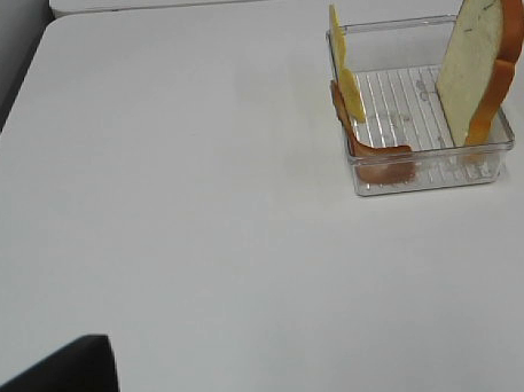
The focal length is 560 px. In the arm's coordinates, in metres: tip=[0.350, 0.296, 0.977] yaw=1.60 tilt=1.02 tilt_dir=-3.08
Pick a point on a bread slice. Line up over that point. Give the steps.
Bread slice: at (485, 41)
Going straight down, the gripper lands: below the picture
Offset right in the picture ≈ 0.111 m
Offset up in the picture ≈ 0.337 m
Picture right, in the arm's axes = (cos(yaw), sin(yaw)) = (cos(1.60), sin(1.60)) = (-0.029, 1.000)
Picture up, in the arm's axes = (-sin(yaw), cos(yaw)) = (-1.000, -0.029)
Move = offset right × picture right + offset up × picture up = 0.111 × (-0.029, 1.000) + 0.337 × (-1.000, -0.029) = (-0.340, 0.101) m
New position = tip + move = (0.350, 0.296) + (-0.340, 0.101) = (0.010, 0.397) m
Distance to move = √((-0.340)² + 0.101²) = 0.355 m
Lined up to begin with (within 0.02 m)? 0.355 ≥ 0.02, so no
